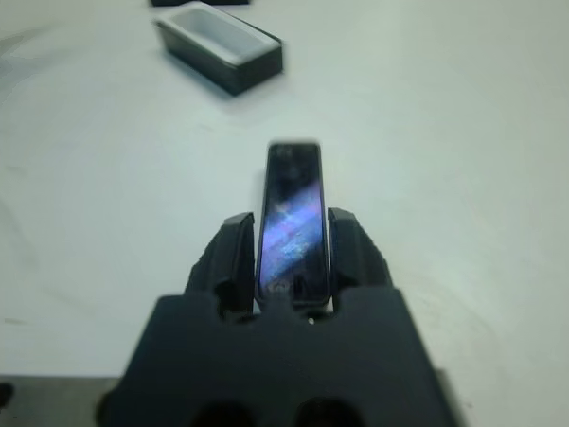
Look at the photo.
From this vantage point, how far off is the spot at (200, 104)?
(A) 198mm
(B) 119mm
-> A
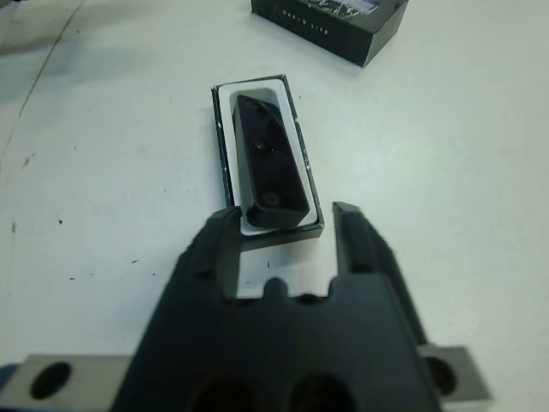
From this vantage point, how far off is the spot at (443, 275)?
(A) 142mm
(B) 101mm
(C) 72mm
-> A
